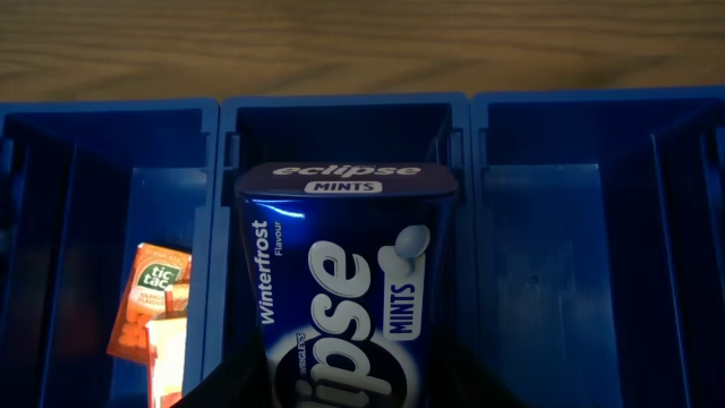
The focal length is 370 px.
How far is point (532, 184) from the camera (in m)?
0.215
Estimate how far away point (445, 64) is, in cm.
23.6
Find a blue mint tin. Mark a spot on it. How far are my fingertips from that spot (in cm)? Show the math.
Where the fingertips would meet: pixel (361, 321), depth ≈ 9.9 cm
Blue mint tin: pixel (343, 227), depth ≈ 6.1 cm
Forward = object depth - fingertip depth = 6.1 - 9.9 = -3.8 cm
Right of the fingertips ≈ -0.3 cm
Down from the fingertips ≈ -2.7 cm
Distance = √(forward² + right² + down²) = √((-3.8)² + (-0.3)² + (-2.7)²) = 4.7 cm
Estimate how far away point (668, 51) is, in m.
0.228
